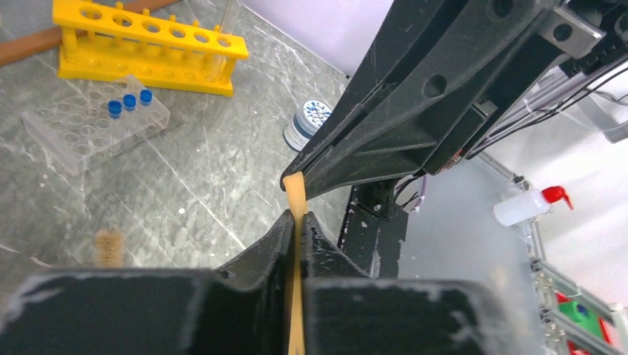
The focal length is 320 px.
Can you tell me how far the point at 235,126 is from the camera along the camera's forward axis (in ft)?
1.683

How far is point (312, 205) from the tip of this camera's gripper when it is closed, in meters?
0.366

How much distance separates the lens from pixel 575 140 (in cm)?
76.4

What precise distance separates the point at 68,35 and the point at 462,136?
454 millimetres

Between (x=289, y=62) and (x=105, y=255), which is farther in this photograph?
(x=289, y=62)

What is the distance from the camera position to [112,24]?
37.7cm

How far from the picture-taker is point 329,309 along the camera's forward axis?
0.032 m

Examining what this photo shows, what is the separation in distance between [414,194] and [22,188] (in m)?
0.600

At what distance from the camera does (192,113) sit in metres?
0.485

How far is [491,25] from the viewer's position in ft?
0.367

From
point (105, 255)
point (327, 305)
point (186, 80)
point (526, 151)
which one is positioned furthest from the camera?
point (526, 151)

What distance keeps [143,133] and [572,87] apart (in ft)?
2.611

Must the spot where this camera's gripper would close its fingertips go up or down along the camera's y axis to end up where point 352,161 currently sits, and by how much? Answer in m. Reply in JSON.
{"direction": "up", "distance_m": 0.026}

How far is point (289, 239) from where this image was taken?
0.352ft

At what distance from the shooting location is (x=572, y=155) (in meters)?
0.788

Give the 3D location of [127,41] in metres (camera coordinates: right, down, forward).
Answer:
(-0.276, -0.205, 0.469)

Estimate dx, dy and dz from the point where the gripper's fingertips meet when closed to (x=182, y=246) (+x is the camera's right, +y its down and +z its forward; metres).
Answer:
(-0.152, 0.064, 0.236)

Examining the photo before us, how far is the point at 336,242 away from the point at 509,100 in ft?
1.264

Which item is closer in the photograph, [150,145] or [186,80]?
[150,145]

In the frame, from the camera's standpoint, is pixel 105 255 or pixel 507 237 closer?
pixel 105 255

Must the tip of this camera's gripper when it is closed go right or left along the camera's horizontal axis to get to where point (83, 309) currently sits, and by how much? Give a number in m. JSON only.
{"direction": "left", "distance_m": 0.017}

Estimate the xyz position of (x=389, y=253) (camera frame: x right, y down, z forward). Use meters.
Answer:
(0.129, 0.125, 0.539)

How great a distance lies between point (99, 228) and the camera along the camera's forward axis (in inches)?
13.80

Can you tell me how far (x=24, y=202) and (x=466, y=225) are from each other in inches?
29.08

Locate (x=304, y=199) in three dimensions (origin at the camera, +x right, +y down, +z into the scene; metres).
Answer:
(-0.004, 0.009, 0.141)

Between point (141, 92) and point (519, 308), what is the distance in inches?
30.46

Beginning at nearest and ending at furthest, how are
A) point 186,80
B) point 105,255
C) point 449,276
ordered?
1. point 105,255
2. point 186,80
3. point 449,276
